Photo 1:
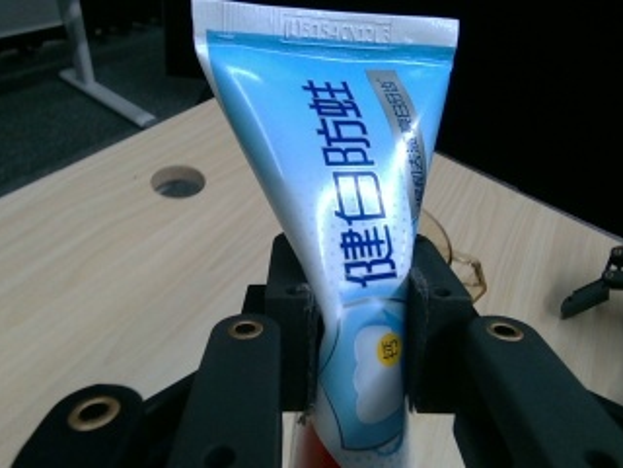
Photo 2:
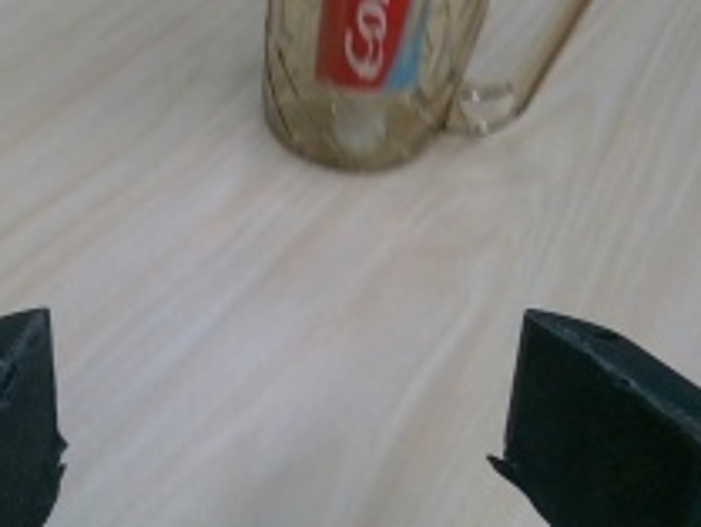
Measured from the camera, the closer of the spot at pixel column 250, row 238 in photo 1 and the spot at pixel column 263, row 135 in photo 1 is the spot at pixel column 263, row 135 in photo 1.
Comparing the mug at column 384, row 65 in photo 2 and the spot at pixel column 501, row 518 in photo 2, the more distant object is the mug at column 384, row 65 in photo 2.
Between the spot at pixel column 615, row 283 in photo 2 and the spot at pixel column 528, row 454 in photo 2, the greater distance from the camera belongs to the spot at pixel column 615, row 283 in photo 2.
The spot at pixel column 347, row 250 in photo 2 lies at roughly twenty-six centimetres from the camera.
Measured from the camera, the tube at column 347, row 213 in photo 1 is eight centimetres away.
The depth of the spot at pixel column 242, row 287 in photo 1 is thirty-three centimetres.
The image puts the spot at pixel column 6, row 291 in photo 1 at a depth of twenty-nine centimetres.
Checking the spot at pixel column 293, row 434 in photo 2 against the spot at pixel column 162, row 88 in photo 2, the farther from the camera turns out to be the spot at pixel column 162, row 88 in photo 2.
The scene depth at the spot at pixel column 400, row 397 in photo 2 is twenty-two centimetres.
